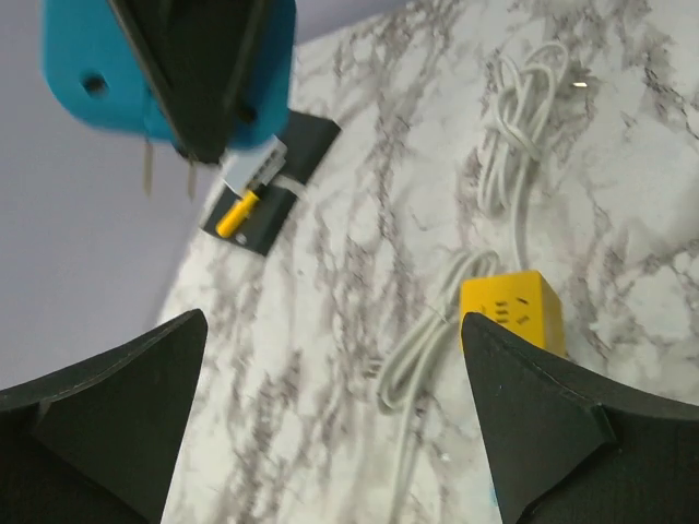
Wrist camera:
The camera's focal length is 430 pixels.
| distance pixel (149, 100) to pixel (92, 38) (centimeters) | 1.9 |
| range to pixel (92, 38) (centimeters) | 11.0 |
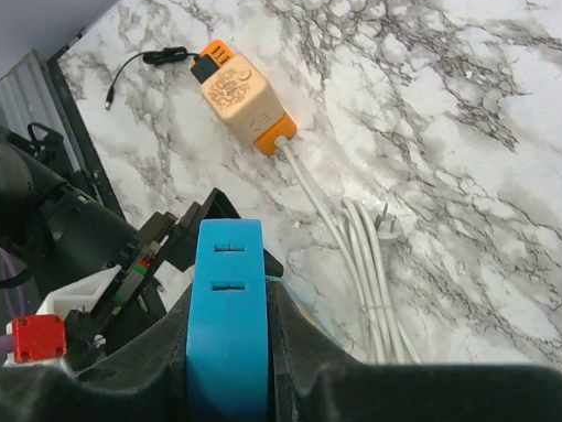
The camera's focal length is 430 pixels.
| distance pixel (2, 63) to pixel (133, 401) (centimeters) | 83.8 |
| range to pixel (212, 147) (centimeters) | 52.1 |
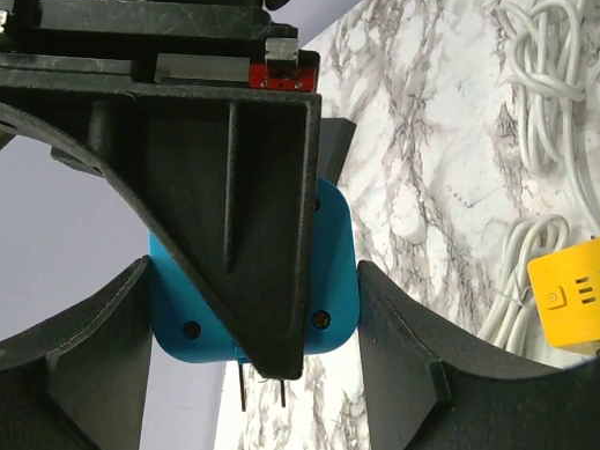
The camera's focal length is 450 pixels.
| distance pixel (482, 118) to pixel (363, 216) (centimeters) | 18.6 |
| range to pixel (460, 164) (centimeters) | 49.2 |
